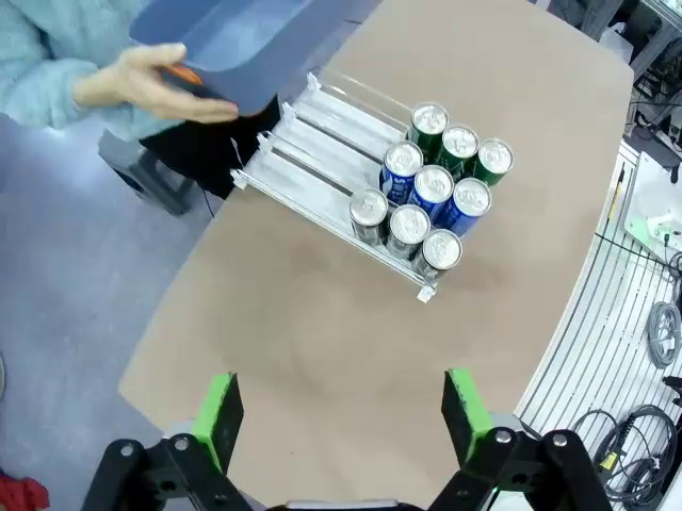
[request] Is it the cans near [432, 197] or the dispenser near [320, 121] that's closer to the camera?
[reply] cans
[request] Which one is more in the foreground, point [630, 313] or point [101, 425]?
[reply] point [630, 313]
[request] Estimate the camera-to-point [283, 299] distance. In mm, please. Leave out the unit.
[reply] 605
